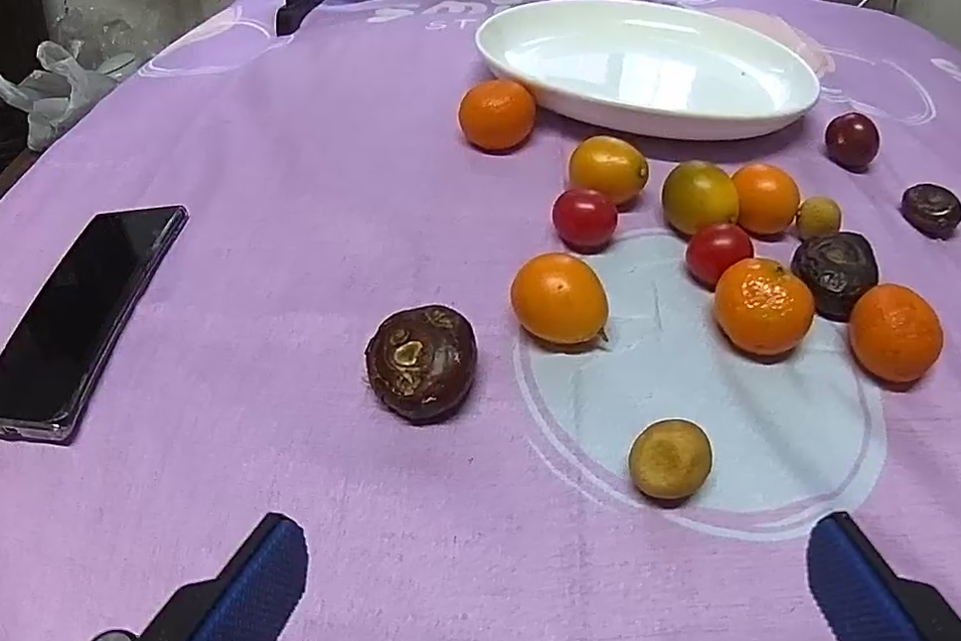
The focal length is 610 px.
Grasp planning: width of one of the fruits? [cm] 4.4 cm
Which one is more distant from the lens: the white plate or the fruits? The white plate
